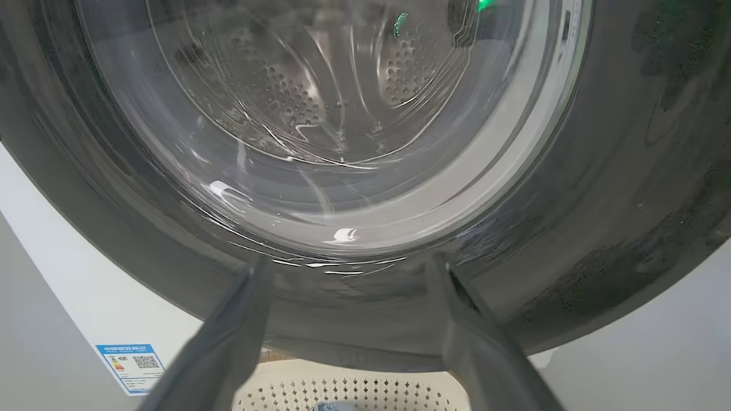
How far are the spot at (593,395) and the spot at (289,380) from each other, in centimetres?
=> Approximately 40.5 cm.
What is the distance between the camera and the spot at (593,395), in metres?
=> Somewhere near 0.518 m.
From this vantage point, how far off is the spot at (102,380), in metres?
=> It's roughly 0.542 m from the lens.
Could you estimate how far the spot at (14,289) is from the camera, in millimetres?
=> The camera is 698 mm from the spot at (14,289).
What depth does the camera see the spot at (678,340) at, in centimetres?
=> The depth is 59.0 cm.
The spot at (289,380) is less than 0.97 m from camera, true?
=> Yes
